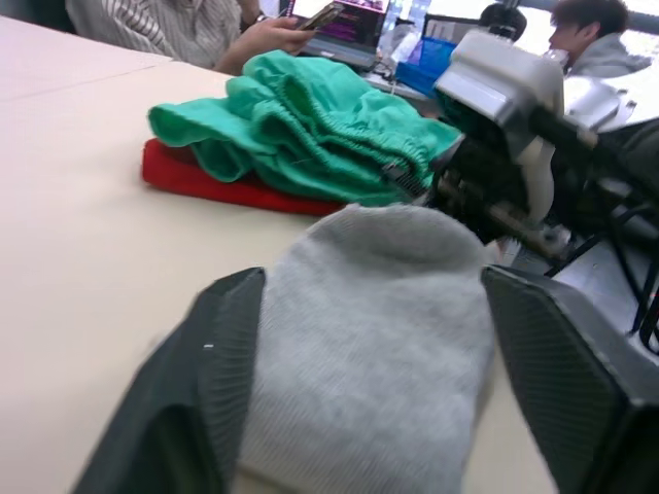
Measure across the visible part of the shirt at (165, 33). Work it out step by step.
Actual size ≈ 32.4 cm
Edges: (78, 33), (239, 33)
Apparent size = 239 - 78 = 161 px
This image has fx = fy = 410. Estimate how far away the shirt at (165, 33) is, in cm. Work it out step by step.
Depth = focal length * actual size / apparent size = 410 * 32.4 / 161 = 82.5 cm
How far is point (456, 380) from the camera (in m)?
0.12
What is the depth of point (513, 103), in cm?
14.9
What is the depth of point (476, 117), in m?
0.16
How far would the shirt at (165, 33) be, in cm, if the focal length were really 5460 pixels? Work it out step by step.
Depth = focal length * actual size / apparent size = 5460 * 32.4 / 161 = 1098.8 cm
